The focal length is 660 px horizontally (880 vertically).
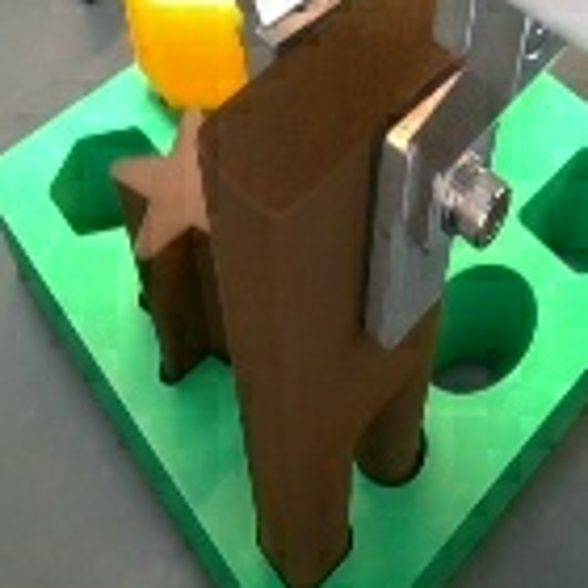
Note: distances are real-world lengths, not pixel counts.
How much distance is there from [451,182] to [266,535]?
110 mm

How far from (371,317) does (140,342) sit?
0.136 metres

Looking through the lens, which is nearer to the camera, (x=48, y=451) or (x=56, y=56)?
(x=48, y=451)

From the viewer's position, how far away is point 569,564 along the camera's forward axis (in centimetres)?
25.7

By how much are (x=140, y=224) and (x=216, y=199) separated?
11.2 centimetres

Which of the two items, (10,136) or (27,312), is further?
(10,136)

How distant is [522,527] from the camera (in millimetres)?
265

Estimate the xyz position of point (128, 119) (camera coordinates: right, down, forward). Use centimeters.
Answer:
(-7.7, -6.0, 31.7)

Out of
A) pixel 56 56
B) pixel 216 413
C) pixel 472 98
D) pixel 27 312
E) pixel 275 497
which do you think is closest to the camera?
pixel 472 98

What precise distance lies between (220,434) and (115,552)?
0.233 feet

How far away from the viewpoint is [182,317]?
0.752 feet

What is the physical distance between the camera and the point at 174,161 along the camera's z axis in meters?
0.227

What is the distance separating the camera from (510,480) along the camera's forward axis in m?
0.239

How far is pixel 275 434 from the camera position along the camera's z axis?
15.4 centimetres

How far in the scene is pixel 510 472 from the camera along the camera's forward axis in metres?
0.233

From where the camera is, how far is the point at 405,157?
4.66 inches

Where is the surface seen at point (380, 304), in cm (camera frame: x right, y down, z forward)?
(1.8, 0.2, 13.8)

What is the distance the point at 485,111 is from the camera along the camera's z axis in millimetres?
121

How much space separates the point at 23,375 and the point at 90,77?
0.165 metres

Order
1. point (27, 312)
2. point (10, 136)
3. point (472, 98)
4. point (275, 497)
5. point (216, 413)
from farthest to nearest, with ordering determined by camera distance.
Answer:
point (10, 136), point (27, 312), point (216, 413), point (275, 497), point (472, 98)

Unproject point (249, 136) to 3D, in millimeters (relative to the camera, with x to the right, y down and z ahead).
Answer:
(-8, -21, 124)

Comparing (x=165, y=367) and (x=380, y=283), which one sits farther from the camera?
(x=165, y=367)

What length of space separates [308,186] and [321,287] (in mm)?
20
